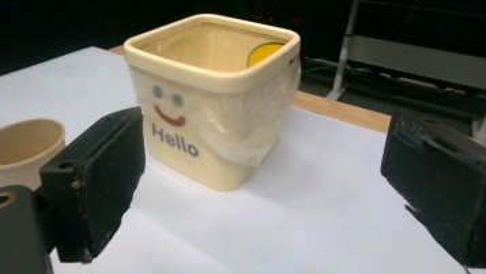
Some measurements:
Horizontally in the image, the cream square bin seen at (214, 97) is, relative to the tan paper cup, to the right.
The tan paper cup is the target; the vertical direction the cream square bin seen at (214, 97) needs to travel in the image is down.
